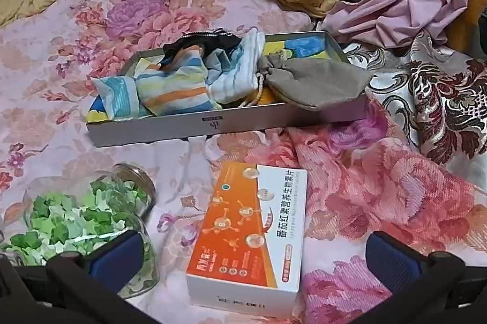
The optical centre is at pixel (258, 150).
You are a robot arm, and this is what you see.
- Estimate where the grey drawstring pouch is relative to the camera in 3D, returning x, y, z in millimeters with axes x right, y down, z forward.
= (72, -81, 396)
